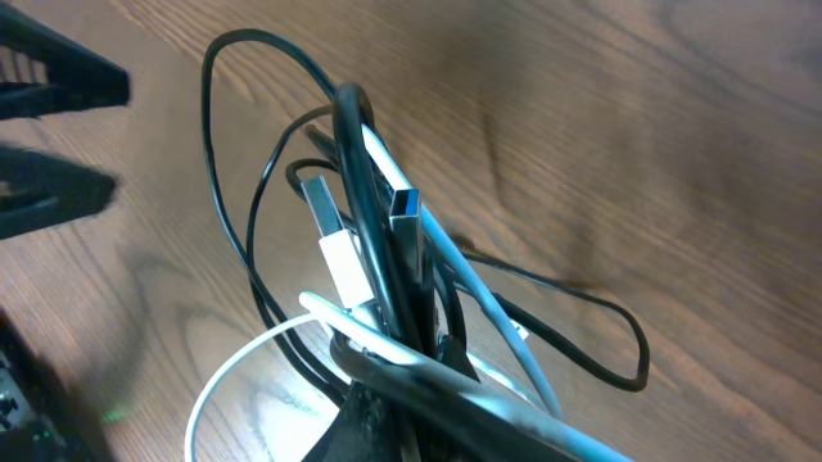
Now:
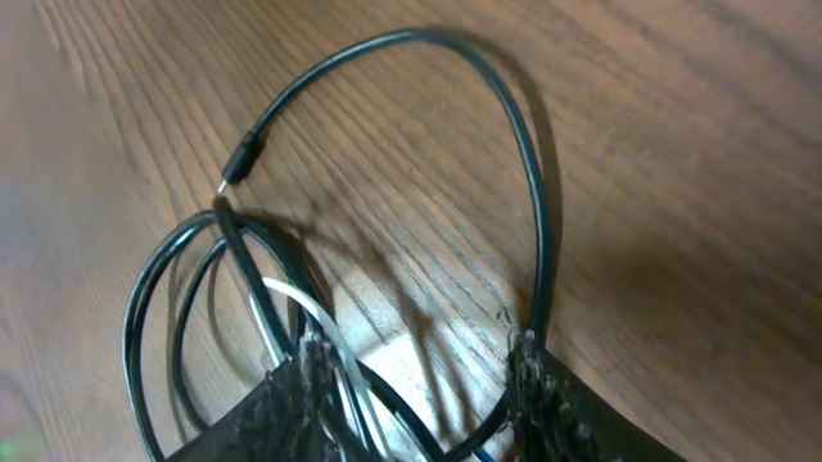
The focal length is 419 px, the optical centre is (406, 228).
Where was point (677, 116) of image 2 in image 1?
[631, 74]
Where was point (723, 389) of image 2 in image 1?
[667, 167]
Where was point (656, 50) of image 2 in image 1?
[619, 51]
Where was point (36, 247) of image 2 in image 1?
[213, 209]
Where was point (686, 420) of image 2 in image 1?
[657, 181]
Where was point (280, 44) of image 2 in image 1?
[422, 61]
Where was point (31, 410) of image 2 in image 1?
[226, 320]
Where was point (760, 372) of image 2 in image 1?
[678, 157]
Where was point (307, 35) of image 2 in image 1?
[440, 55]
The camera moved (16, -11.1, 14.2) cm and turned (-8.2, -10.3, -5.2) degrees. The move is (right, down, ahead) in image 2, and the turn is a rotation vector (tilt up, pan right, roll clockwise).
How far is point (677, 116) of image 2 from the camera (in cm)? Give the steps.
Same point in image 1: (631, 74)
Lens distortion: small
Without the rotation = (631, 74) rotated by (8.2, 10.3, 5.2) degrees = (781, 5)
Disparity in y = 5 - 116 = -111 px
Pixels from centre = 5 - 228 = -223 px
Depth = (focal length × move down - pixels from centre × move ahead) / disparity = (419 × (-11.1) - (-223) × 14.2) / (-111) = (-4650.9 - (-3166.6)) / (-111) = -1484.3 / (-111) = 13.4 cm
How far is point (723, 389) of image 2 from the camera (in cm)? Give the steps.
Same point in image 1: (667, 167)
Lens distortion: small
Without the rotation = (667, 167) rotated by (8.2, 10.3, 5.2) degrees = (806, 122)
Disparity in y = 122 - 389 = -267 px
Pixels from centre = 122 - 228 = -106 px
Depth = (focal length × move down - pixels from centre × move ahead) / disparity = (419 × (-11.1) - (-106) × 14.2) / (-267) = (-4650.9 - (-1505.2)) / (-267) = -3145.7 / (-267) = 11.8 cm
